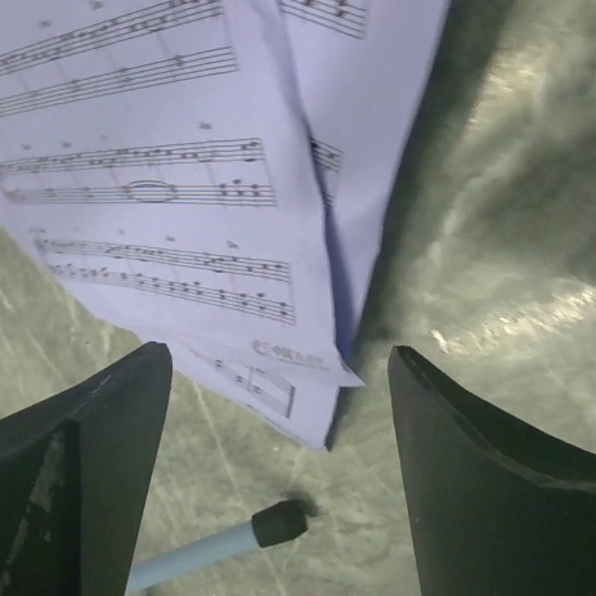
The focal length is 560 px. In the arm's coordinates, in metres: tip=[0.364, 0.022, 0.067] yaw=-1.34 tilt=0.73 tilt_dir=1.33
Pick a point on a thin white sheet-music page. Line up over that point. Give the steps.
Thin white sheet-music page: at (97, 93)
Spot straight below the gripper: (352, 296)
Error right in the image ~ -0.104 m
Error up in the image ~ 0.048 m
Image right, in the arm's axes = (cos(yaw), sin(yaw)) = (cos(-1.34), sin(-1.34)) = (0.229, -0.973)
Image up, in the arm's axes = (-sin(yaw), cos(yaw)) = (0.973, 0.229)
Move = error right * image right + error up * image up = -0.104 * (0.229, -0.973) + 0.048 * (0.973, 0.229) = (0.023, 0.112) m
Target = tip + move = (0.364, 0.022) + (0.023, 0.112) = (0.387, 0.134) m
Length of the move = sqrt(0.023**2 + 0.112**2) = 0.114 m
Lined up already (within 0.02 m)? 0.114 >= 0.02, so no
